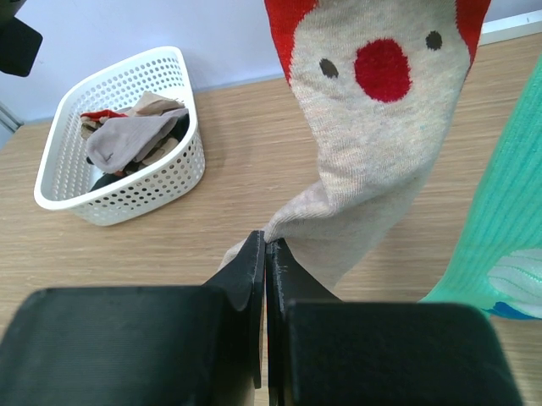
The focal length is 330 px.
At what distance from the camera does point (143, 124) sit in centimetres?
46.2

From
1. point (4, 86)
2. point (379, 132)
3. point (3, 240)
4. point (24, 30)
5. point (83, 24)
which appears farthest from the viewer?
point (4, 86)

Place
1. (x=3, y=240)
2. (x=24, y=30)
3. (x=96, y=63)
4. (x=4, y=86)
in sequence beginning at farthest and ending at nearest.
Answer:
(x=4, y=86)
(x=96, y=63)
(x=3, y=240)
(x=24, y=30)

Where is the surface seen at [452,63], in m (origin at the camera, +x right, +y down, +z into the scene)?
(0.055, -0.042, 0.100)

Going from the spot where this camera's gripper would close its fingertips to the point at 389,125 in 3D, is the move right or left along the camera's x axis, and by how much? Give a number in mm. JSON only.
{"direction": "right", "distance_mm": 41}

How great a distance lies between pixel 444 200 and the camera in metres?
0.361

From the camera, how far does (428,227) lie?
0.348 m

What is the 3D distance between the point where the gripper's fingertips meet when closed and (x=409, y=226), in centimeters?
25.4

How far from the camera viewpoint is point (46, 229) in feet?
1.708

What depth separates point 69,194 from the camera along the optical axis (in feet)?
1.586

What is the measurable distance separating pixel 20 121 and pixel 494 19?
1040 millimetres

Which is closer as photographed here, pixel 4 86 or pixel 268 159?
pixel 268 159

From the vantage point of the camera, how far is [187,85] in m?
0.499

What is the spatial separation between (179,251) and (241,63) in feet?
1.294

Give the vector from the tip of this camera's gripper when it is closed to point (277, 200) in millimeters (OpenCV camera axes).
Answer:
(9, -21, 277)

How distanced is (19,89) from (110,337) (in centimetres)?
95.8

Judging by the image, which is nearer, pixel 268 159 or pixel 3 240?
pixel 268 159

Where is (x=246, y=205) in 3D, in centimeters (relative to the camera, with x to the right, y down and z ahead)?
(-3.4, 0.4, 43.5)

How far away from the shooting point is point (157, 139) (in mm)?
468

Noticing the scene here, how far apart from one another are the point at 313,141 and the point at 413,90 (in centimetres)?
37.5

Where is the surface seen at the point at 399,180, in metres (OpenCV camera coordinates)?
(0.043, -0.007, 0.111)

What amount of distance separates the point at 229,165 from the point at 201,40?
0.276 m

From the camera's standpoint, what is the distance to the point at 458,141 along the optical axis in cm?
40.4

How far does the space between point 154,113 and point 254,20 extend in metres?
0.234

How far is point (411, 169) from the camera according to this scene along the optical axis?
11.0cm

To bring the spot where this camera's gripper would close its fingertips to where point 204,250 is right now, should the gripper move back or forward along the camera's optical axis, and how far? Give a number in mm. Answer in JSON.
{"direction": "forward", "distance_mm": 260}
